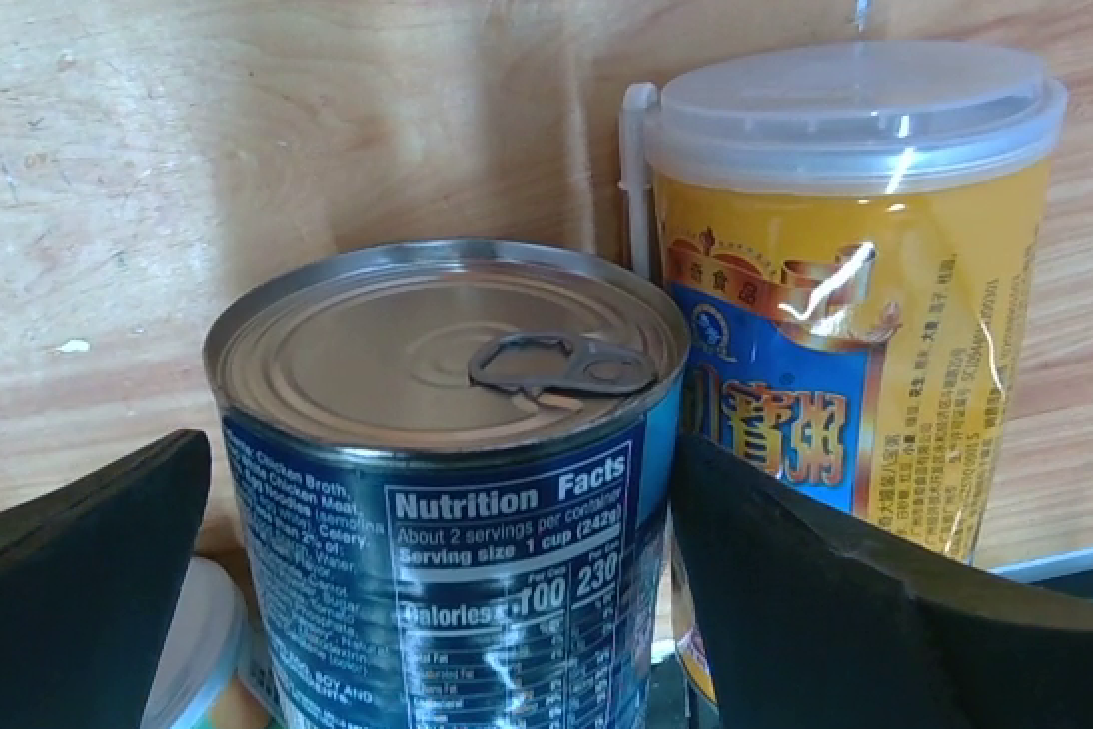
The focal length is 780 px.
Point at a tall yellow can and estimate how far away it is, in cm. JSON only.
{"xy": [850, 190], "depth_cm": 11.5}
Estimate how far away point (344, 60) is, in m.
0.159
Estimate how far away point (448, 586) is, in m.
0.115
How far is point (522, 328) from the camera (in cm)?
13.7
